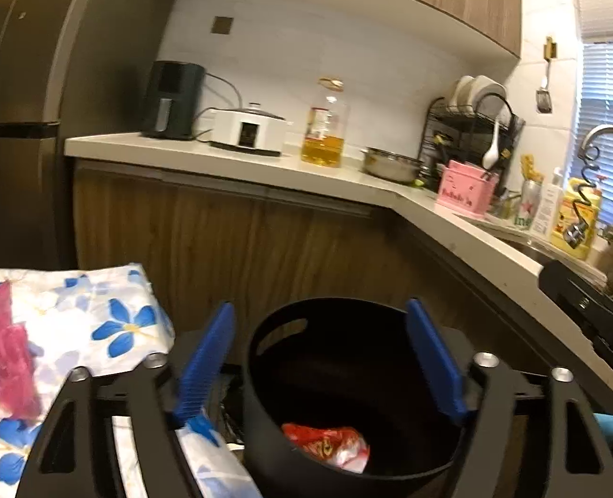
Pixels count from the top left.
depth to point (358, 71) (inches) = 45
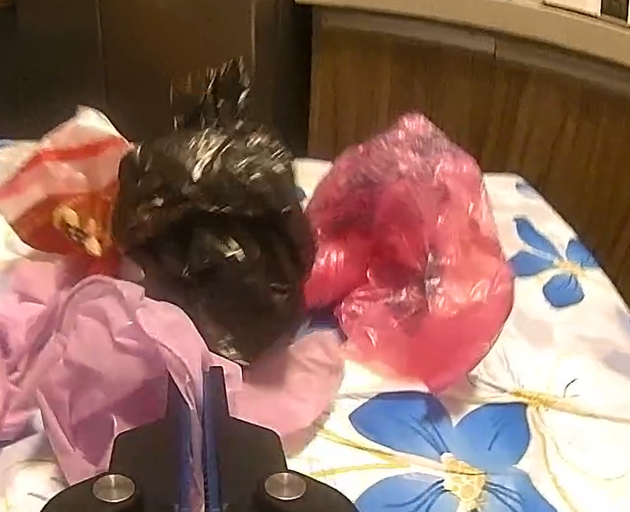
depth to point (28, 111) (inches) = 44
